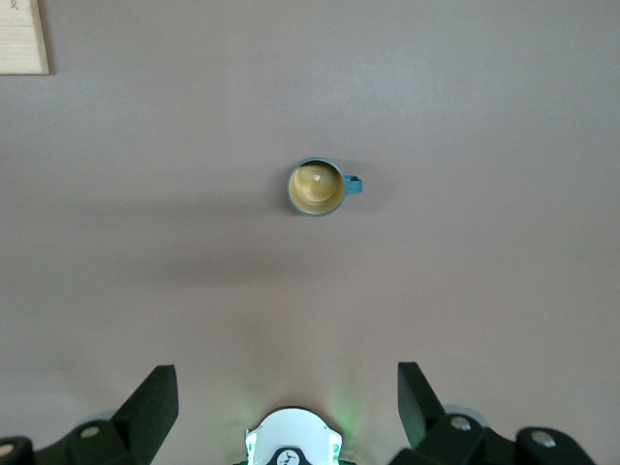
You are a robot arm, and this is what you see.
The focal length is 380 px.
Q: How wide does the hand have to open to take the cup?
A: Around 0.092 m
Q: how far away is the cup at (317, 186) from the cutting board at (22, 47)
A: Around 0.489 m
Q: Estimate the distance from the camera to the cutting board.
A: Around 0.558 m
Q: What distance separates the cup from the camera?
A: Around 0.607 m
